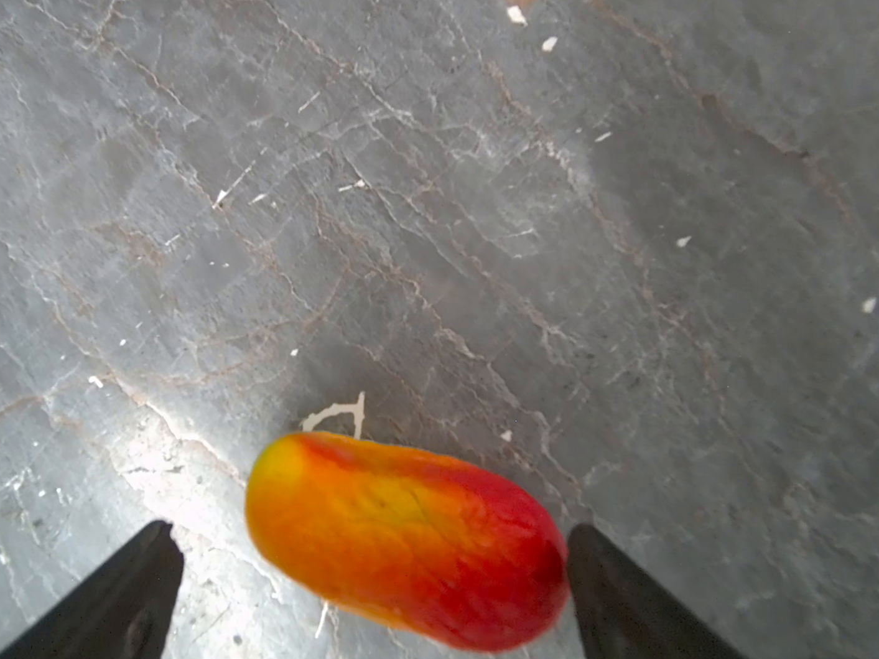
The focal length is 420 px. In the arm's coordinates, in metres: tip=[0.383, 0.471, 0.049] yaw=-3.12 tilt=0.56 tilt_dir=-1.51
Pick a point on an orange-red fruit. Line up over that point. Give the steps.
Orange-red fruit: pixel (405, 534)
Going straight down, the gripper lands at: (377, 535)
Offset right in the picture ≈ 0.006 m
Offset up in the picture ≈ 0.001 m
Picture right, in the arm's axes = (cos(yaw), sin(yaw)) = (cos(-3.12), sin(-3.12)) = (-1.000, -0.022)
Picture up, in the arm's axes = (-sin(yaw), cos(yaw)) = (0.022, -1.000)
Move = offset right · picture right + offset up · picture up = 0.006 · (-1.000, -0.022) + 0.001 · (0.022, -1.000) = (-0.006, -0.001) m
New position = tip + move = (0.383, 0.471) + (-0.006, -0.001) = (0.377, 0.470) m
Distance to move = √((-0.006)² + (-0.001)²) = 0.006 m
Lined up to begin with (within 0.02 m)? 0.006 < 0.02, so yes
